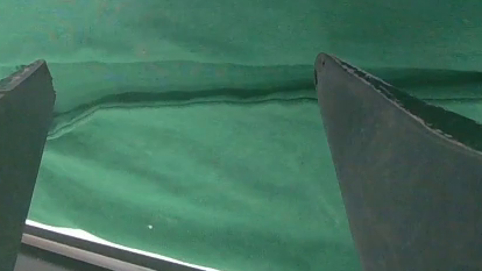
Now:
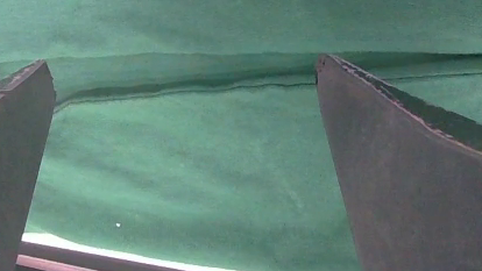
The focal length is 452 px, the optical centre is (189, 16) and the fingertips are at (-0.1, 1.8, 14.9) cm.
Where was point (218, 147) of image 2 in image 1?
[251, 158]
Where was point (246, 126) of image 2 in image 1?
[280, 139]
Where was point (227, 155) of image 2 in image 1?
[260, 166]
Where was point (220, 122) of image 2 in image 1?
[253, 134]
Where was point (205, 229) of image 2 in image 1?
[239, 238]
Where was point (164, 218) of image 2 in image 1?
[197, 224]
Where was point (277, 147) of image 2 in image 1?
[313, 161]
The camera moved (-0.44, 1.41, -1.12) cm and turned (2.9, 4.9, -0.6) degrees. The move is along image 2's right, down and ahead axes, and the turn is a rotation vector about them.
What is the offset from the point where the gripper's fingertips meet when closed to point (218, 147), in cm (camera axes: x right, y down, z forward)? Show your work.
Match in image 1: (251, 158)
Lens distortion: small
Corrected for the turn = (251, 158) rotated by (-2.9, -4.9, 0.6) degrees = (211, 183)
Disparity in y = 183 - 147 = 36 px
Pixels from centre = 183 - 16 = 167 px
Depth = (focal length · move down - pixels from centre · move ahead) / disparity = (452 · 1.41 - 167 · (-1.12)) / 36 = (637.32 - (-187.04)) / 36 = 824.36 / 36 = 22.9 cm
Right of the camera = (x - centre x) · depth / focal length = (218 - 189) · 22.9 / 452 = 1.5 cm
Down from the camera = (y - centre y) · depth / focal length = (147 - 16) · 22.9 / 452 = 6.6 cm
From the fingertips = (right, down, depth) - fingertips = (1.5, 6.6, 22.9) - (-0.1, 1.8, 14.9) = (1.6, 4.8, 8.0) cm
Would closing now pinch that exact spot? no
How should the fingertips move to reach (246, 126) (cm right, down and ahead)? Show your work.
Match in image 1: (280, 139)
Lens distortion: small
Corrected for the turn = (280, 139) rotated by (-2.9, -4.9, 0.6) degrees = (240, 163)
Disparity in y = 163 - 126 = 37 px
Pixels from centre = 163 - 16 = 147 px
Depth = (focal length · move down - pixels from centre · move ahead) / disparity = (452 · 1.41 - 147 · (-1.12)) / 37 = (637.32 - (-164.64)) / 37 = 801.96 / 37 = 21.7 cm
Right of the camera = (x - centre x) · depth / focal length = (246 - 189) · 21.7 / 452 = 2.7 cm
Down from the camera = (y - centre y) · depth / focal length = (126 - 16) · 21.7 / 452 = 5.3 cm
From the fingertips = (right, down, depth) - fingertips = (2.7, 5.3, 21.7) - (-0.1, 1.8, 14.9) = (2.8, 3.5, 6.8) cm
Would closing now pinch that exact spot? no
